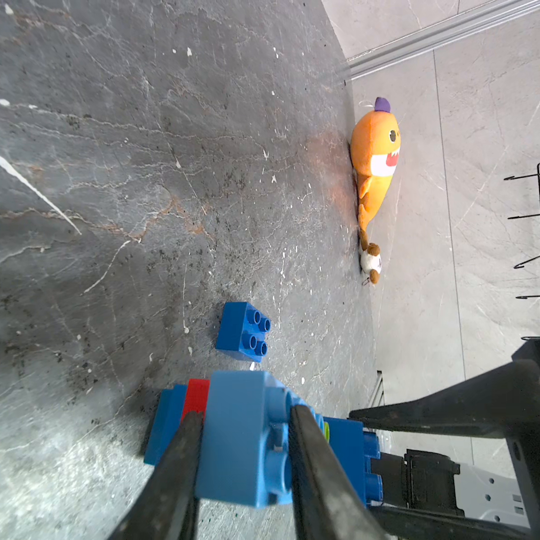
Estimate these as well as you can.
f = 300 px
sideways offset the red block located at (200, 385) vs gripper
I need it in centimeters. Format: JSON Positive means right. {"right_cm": -1.9}
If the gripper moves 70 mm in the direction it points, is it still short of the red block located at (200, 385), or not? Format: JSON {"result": false}
